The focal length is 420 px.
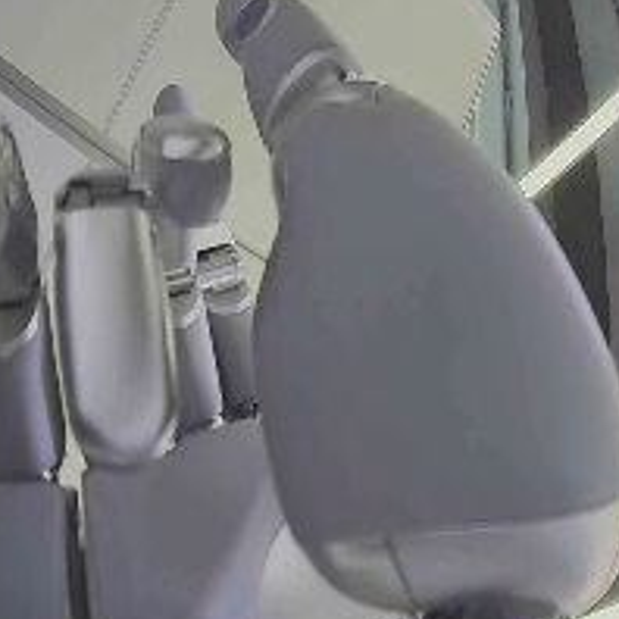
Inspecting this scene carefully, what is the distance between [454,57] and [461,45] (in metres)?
0.042

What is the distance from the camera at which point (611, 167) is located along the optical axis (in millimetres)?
2154

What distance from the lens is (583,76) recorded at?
214.3 centimetres

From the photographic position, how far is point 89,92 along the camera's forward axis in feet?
3.127

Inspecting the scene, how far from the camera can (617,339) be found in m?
2.009

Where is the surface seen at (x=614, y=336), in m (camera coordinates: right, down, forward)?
(1.662, 0.214, 2.020)

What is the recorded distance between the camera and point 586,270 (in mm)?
2183

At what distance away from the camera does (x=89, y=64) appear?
928mm

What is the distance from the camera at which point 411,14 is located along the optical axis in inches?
44.88

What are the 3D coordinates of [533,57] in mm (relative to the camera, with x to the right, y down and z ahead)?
(1539, -1270, 2383)

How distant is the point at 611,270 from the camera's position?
2.092 metres

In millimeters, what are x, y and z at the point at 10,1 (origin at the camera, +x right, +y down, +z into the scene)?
(-777, -580, 781)

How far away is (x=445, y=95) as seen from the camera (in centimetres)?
127.0
